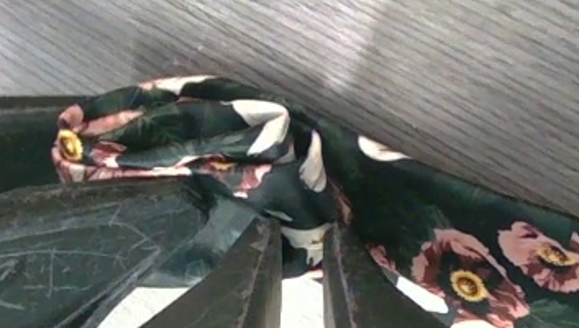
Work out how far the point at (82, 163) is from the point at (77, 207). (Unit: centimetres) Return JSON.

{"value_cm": 2.0}

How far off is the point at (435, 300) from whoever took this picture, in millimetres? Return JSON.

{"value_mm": 137}

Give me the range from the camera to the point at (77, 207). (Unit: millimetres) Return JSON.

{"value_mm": 129}

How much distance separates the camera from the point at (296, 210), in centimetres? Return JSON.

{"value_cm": 14.0}

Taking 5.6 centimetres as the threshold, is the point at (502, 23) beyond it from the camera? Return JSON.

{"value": true}

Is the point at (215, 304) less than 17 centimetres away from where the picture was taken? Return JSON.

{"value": true}

